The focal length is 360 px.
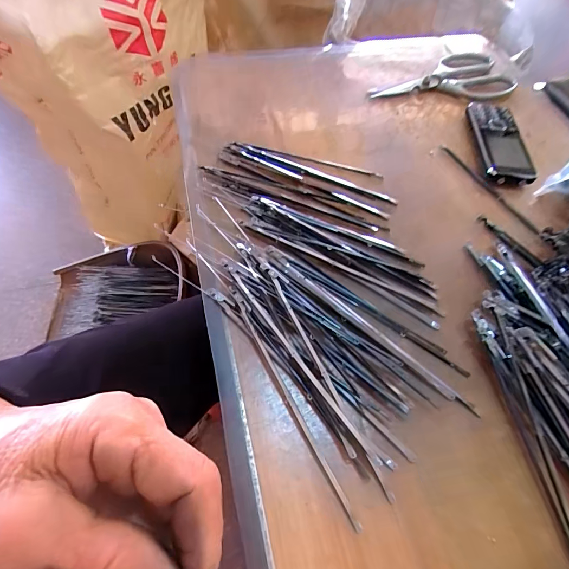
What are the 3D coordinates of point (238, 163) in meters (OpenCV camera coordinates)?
(-0.048, -0.126, 0.376)

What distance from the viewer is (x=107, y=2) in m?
0.539

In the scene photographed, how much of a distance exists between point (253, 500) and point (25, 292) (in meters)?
1.005

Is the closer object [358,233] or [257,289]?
[257,289]

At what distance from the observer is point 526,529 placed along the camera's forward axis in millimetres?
233

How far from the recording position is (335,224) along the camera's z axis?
1.135 ft

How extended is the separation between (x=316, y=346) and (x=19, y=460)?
195 mm

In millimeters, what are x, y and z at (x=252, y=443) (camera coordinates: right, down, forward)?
(-22, 110, 249)

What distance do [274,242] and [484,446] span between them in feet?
0.747

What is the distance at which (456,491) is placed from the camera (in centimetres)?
24.2

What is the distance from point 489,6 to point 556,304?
69.8 cm

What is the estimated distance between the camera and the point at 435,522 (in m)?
0.231

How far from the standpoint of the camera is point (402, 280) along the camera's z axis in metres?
0.317

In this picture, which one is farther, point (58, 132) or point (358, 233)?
point (58, 132)

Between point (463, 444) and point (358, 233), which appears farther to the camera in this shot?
point (358, 233)

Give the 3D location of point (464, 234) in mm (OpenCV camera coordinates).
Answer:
(177, -49, 353)

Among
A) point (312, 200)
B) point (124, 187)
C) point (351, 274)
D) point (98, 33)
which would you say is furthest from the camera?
point (124, 187)

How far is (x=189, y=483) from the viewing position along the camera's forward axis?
0.128 m

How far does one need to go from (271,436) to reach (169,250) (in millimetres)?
737

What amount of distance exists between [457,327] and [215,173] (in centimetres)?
27.0

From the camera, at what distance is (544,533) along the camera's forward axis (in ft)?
0.760

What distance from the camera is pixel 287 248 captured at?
0.325 metres

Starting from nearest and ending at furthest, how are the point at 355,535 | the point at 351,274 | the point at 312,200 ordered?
the point at 355,535 < the point at 351,274 < the point at 312,200
